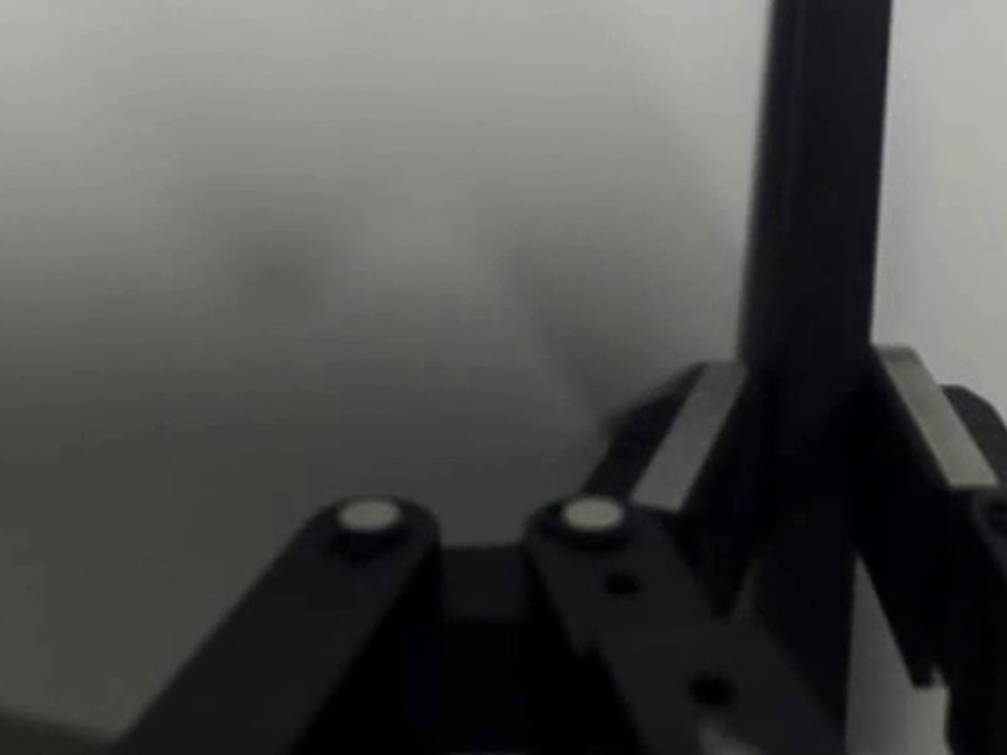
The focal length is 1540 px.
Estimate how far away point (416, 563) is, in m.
0.121
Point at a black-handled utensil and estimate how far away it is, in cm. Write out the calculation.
Position in the image: (831, 84)
Edges: (755, 171), (880, 180)
Apparent span = √((880 − 755)² + (180 − 171)²) = 125 px
True span ≈ 1.4 cm
Distance from the camera = focal length × true span / apparent span = 1540 × 1.4 / 125 = 17.2 cm
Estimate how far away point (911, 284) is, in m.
0.183
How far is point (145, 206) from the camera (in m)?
0.149
